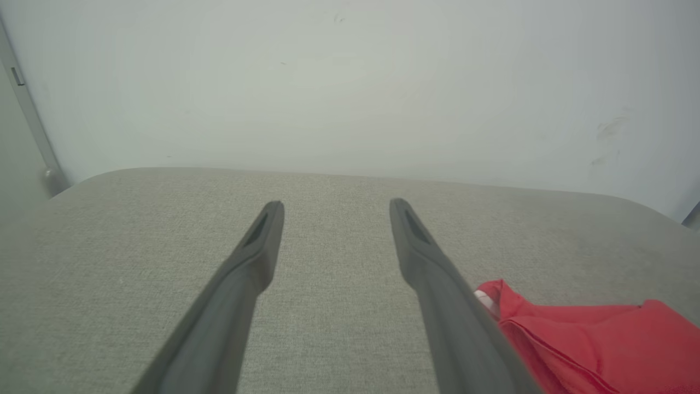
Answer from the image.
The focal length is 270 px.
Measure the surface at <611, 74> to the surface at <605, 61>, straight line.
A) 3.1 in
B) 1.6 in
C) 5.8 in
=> B
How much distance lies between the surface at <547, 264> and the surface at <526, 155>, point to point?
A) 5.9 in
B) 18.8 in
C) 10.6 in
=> B
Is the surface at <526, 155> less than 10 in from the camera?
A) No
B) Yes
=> A
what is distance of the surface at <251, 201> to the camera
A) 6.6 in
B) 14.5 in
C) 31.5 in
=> B
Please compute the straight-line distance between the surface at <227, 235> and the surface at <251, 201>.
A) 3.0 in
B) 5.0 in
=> A
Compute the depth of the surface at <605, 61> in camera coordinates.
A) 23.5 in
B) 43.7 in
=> A
